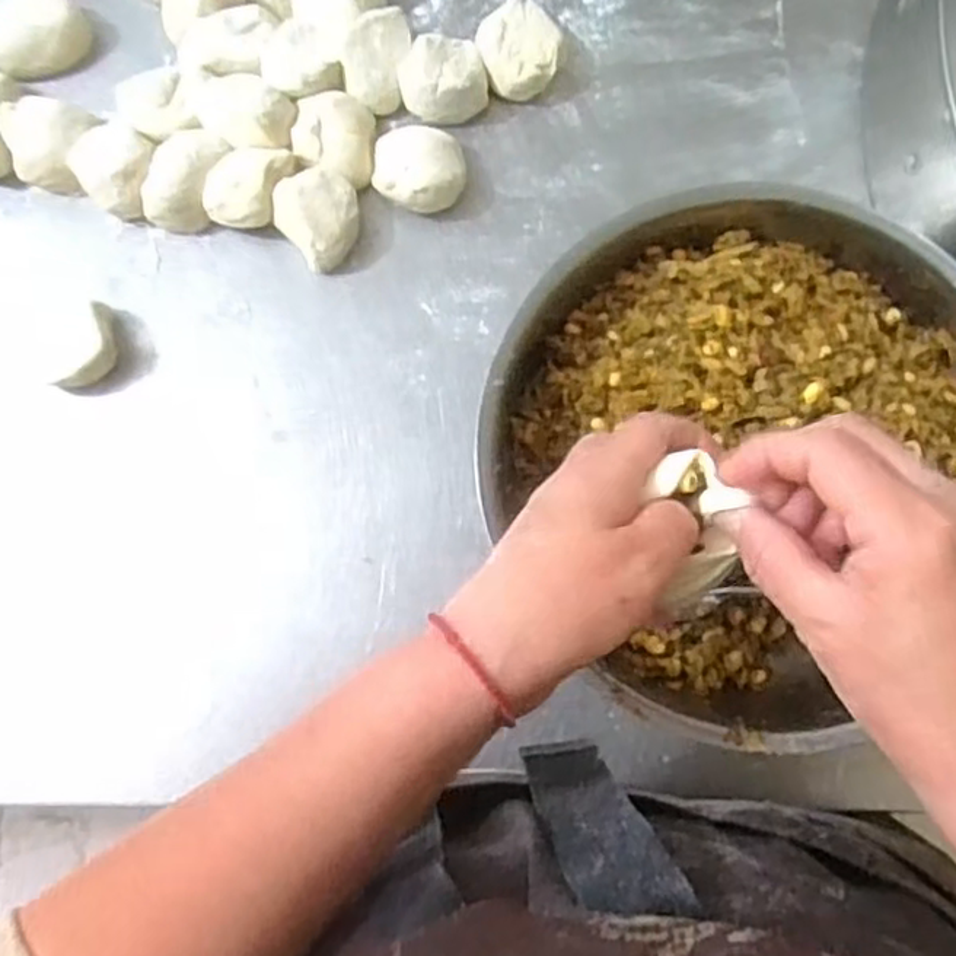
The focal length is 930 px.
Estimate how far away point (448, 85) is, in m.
0.503
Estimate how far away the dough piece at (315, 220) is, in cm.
50.8
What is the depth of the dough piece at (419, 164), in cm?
50.8
